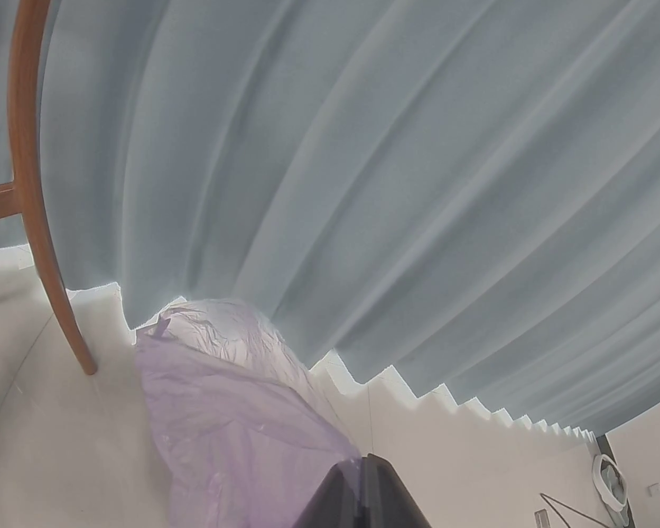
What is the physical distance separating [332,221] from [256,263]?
14.0 centimetres

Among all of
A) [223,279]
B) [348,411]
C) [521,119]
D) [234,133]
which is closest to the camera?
[521,119]

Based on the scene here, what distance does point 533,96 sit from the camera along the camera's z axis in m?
0.26

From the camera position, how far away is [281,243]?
0.44 m

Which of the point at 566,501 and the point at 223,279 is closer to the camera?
the point at 223,279

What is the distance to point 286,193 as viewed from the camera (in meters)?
0.36

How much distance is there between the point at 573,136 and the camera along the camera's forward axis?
31.4 cm

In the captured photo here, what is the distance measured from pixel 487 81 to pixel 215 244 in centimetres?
46.9

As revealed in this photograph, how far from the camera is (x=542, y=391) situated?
740 millimetres

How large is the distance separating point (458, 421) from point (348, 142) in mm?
873

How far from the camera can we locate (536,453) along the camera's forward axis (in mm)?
790

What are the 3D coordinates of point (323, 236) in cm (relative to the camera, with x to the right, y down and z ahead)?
(-1.2, -4.7, 47.0)

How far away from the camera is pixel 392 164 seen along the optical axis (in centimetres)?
38.2

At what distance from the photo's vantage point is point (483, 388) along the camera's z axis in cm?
70.6

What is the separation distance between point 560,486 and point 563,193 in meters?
1.33

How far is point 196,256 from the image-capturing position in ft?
1.57

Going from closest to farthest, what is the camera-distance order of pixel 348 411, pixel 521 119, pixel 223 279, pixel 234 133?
pixel 521 119, pixel 234 133, pixel 223 279, pixel 348 411

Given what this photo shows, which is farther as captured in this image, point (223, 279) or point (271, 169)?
point (223, 279)

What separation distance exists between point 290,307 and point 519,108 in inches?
19.77

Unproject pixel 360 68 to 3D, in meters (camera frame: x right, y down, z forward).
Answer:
(0.028, -0.212, 0.269)

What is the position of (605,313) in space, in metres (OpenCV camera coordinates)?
(0.694, 0.089, 0.484)

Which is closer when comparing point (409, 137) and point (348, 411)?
point (409, 137)

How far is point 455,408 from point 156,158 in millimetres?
1003
